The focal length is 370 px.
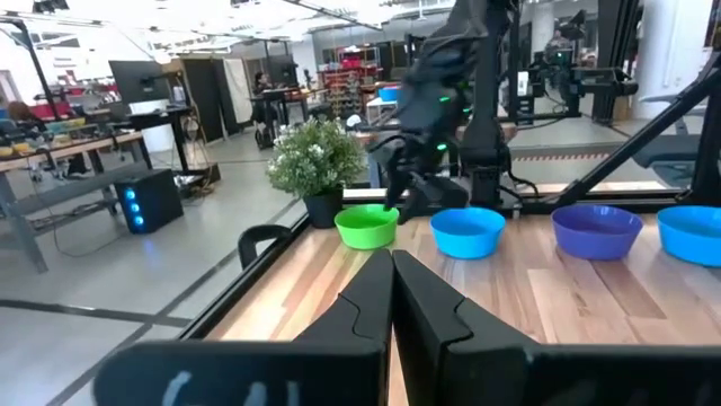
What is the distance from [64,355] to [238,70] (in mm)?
4233

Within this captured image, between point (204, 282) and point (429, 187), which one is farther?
point (204, 282)

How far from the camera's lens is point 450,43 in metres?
0.49

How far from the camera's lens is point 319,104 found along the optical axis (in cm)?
501.2

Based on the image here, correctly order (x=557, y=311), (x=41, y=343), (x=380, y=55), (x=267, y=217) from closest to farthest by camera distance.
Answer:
1. (x=557, y=311)
2. (x=41, y=343)
3. (x=267, y=217)
4. (x=380, y=55)

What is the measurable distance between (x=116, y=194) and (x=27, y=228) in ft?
2.36

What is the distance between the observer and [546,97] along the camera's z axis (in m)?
2.03

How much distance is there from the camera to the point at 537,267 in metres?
0.53

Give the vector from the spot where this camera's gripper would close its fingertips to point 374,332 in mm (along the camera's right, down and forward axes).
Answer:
(-8, 2, -50)

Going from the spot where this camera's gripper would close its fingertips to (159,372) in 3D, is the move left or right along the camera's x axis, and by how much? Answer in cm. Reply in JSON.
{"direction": "left", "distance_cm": 3.0}

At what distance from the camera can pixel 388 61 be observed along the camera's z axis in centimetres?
475.5

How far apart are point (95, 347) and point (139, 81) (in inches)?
121.85

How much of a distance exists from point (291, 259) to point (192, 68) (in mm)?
5071

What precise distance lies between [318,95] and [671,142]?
12.908 ft

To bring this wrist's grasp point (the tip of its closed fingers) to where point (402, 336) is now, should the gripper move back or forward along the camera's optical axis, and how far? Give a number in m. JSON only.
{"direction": "back", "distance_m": 0.022}

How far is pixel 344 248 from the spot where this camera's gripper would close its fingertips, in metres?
0.56

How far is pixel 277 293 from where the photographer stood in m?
0.55

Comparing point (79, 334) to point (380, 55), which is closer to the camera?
point (79, 334)

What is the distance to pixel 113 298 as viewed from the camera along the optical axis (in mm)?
2387

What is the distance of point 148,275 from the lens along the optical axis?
2.65m

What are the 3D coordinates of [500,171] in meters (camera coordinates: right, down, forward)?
(0.265, -0.066, 0.701)

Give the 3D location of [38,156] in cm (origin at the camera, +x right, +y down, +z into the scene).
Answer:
(-242.9, -37.4, 270.5)

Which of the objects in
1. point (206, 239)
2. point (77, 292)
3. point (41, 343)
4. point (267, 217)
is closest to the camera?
point (41, 343)

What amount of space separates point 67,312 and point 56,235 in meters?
1.88

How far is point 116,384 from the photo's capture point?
3.5 cm

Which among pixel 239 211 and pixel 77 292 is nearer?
pixel 77 292

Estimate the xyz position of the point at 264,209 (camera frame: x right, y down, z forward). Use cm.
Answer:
(-101.5, 3.2, 375.2)
